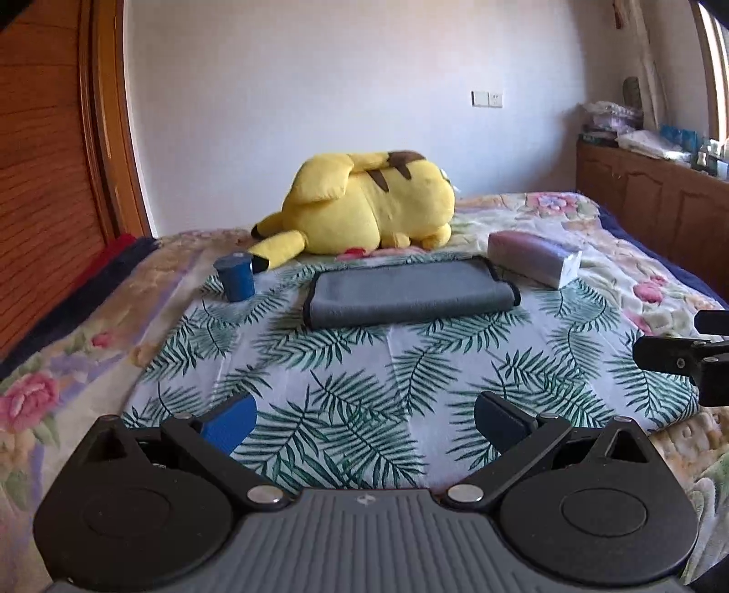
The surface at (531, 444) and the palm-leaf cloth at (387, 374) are 27.8 centimeters apart.
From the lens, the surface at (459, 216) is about 90.1 centimeters away.
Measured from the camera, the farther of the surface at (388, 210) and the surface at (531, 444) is the surface at (388, 210).
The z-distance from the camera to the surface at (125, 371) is 39.4 centimeters.
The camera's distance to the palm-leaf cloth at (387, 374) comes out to 35.3 centimeters.
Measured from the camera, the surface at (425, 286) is 48.9 centimeters away.
